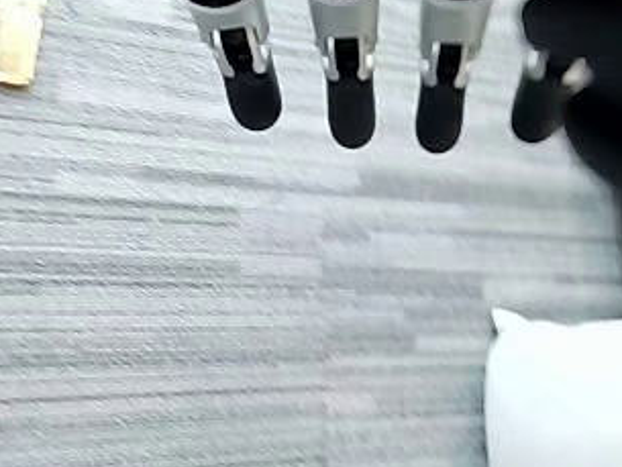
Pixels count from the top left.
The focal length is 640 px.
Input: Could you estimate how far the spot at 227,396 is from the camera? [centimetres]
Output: 61.1 cm.
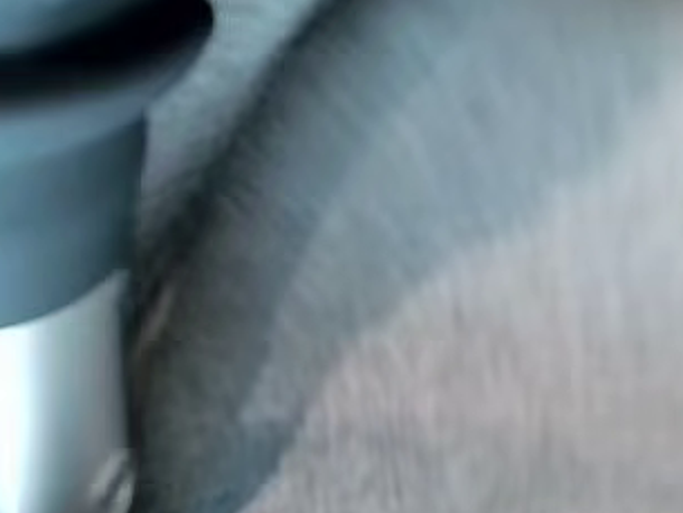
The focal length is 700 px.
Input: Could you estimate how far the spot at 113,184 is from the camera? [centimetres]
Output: 6.0 cm.
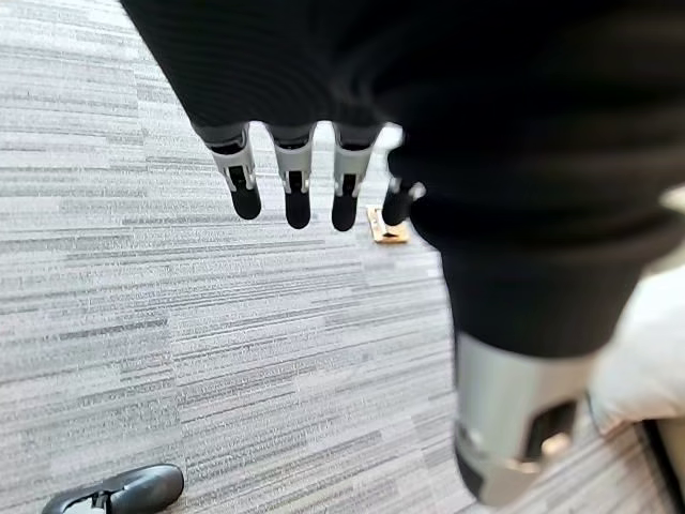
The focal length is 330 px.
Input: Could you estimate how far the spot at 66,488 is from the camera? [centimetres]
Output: 46.7 cm.
